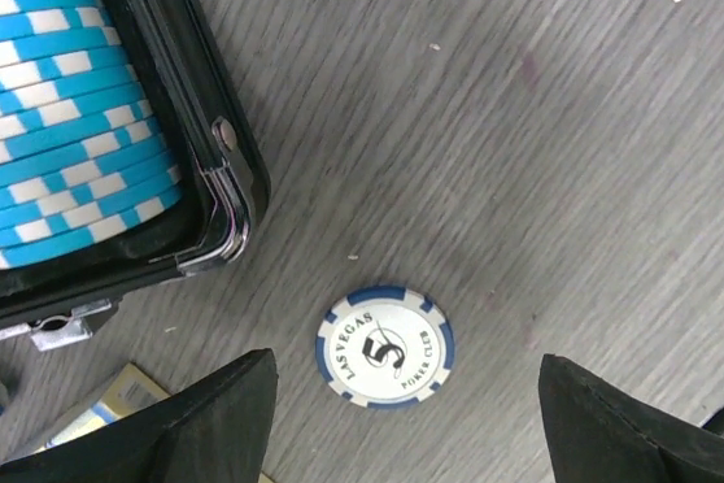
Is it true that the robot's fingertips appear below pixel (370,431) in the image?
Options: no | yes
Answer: no
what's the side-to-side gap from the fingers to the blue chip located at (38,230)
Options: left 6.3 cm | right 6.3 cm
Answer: left 6.3 cm
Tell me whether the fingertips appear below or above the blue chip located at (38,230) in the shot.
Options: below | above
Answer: below
